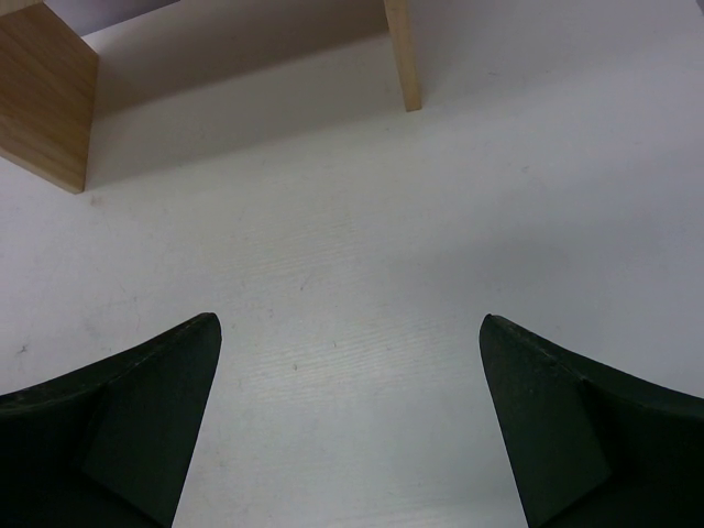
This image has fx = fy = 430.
[INFO] the spot at pixel 328,233 or the spot at pixel 116,141 farther away: The spot at pixel 116,141.
[INFO] sensor-to-spot at pixel 144,310 distance: 0.420 metres.
[INFO] the spot at pixel 185,131 depth estimate: 0.475 metres.
[INFO] depth reading for the spot at pixel 678,361: 0.300 metres.
[INFO] range the spot at pixel 249,155 to the spot at pixel 678,361: 0.404 metres.
[INFO] measured depth of the spot at pixel 111,160: 0.489 metres.
[INFO] the spot at pixel 249,155 depth: 0.443 metres.
[INFO] Euclidean the spot at pixel 185,131–the spot at pixel 111,160: 0.095 metres.
